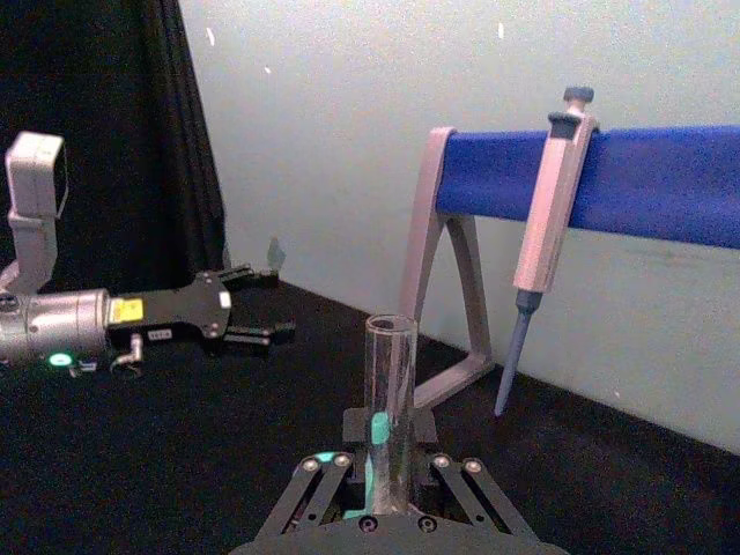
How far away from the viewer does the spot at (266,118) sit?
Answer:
31.4 in
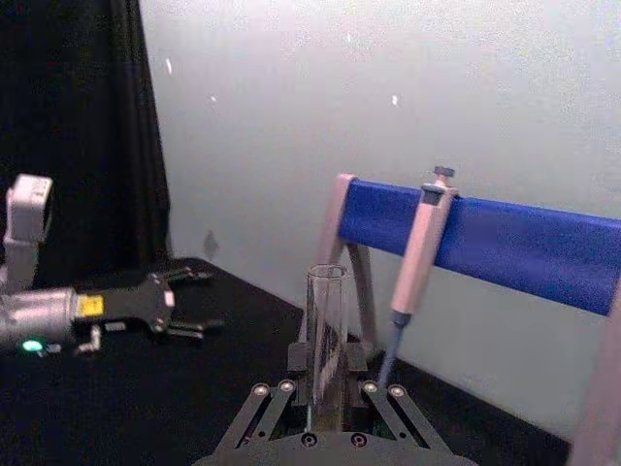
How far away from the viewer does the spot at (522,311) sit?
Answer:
17.1 in
